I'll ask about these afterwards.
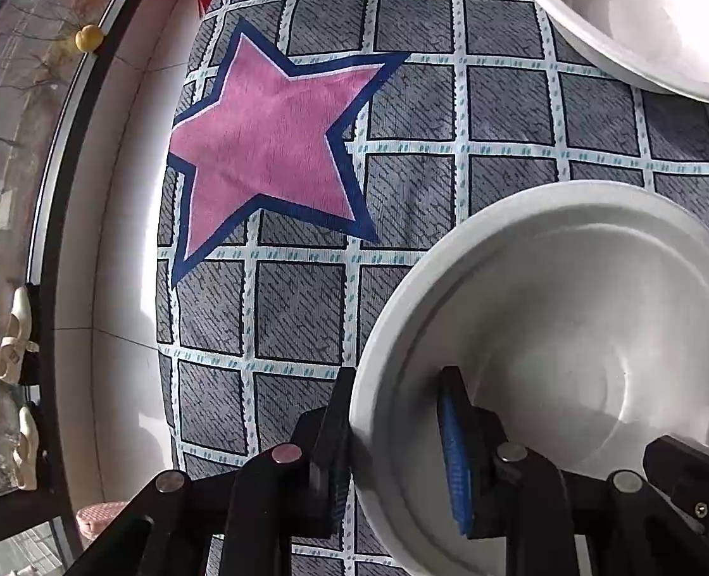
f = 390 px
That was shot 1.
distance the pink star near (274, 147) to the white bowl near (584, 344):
13.9 centimetres.
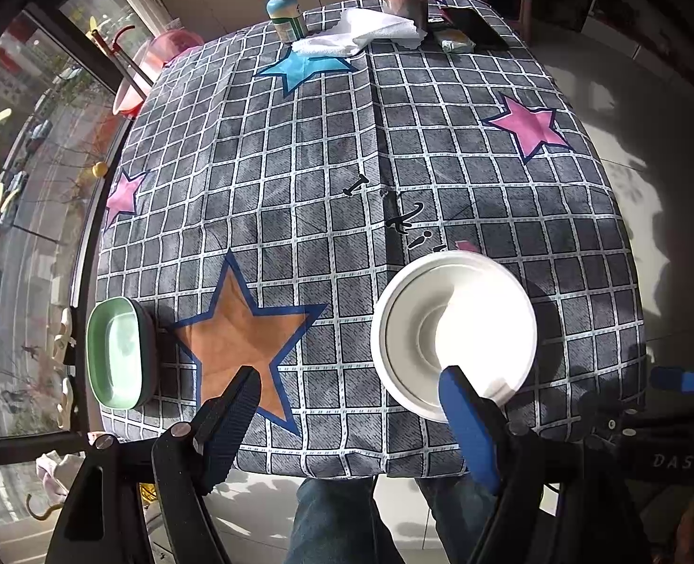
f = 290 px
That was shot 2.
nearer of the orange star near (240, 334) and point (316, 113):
The orange star near (240, 334).
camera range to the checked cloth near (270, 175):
32.7 centimetres.
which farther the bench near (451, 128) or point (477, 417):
The bench near (451, 128).
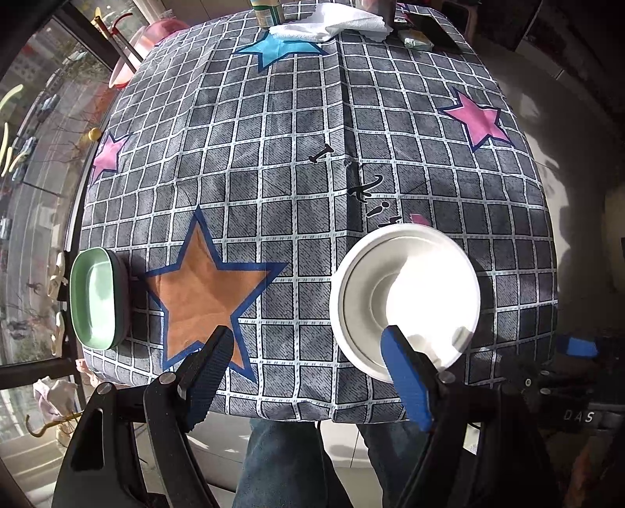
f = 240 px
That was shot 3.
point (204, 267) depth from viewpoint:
25.6 centimetres.
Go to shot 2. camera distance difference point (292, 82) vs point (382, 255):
9.2 centimetres.
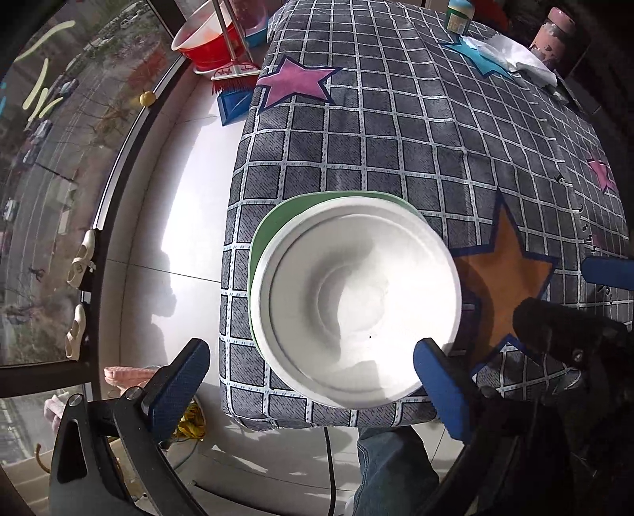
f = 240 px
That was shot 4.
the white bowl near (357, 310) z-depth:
17.9 centimetres.
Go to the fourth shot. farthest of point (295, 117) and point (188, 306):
Point (188, 306).
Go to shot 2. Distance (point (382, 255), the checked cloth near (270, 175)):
17.3 centimetres.
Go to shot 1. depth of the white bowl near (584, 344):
11.3 centimetres.
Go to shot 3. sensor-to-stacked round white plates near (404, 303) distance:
22.4 centimetres.
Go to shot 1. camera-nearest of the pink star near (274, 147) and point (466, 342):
Point (466, 342).
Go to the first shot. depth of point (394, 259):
13.6 centimetres.
